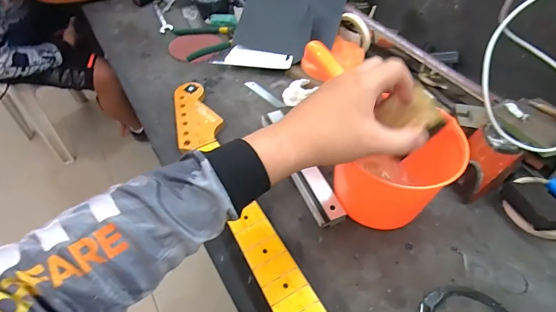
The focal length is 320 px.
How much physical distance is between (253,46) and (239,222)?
44.0cm

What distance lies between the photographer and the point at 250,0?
28.34 inches

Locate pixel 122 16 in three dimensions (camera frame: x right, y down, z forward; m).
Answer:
(-0.413, -0.370, 0.849)

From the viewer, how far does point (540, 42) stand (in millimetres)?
505

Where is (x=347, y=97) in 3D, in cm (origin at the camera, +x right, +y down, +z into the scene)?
(6.5, -5.5, 30.2)

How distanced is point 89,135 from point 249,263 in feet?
5.076

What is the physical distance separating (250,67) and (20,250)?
53.3cm

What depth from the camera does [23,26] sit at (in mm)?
984

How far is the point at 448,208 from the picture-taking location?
46.2 cm

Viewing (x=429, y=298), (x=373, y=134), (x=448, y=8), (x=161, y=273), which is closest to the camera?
(x=161, y=273)

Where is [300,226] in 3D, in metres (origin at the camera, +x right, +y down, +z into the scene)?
(0.031, 0.099, 0.447)

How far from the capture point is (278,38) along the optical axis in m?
0.700

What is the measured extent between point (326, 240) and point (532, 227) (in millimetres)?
271

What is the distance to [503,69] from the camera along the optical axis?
56.9cm

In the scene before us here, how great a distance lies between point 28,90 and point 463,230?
1485 mm

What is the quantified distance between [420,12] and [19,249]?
73.9 cm

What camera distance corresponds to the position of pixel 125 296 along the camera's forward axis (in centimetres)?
25.6

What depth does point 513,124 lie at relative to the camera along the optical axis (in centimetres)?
49.0

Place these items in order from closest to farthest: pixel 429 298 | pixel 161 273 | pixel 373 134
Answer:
pixel 161 273 → pixel 373 134 → pixel 429 298

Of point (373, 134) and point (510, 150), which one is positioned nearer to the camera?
point (373, 134)

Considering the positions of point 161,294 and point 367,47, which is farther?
point 161,294

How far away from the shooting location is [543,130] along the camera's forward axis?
1.560 ft

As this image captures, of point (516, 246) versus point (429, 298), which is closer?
point (429, 298)
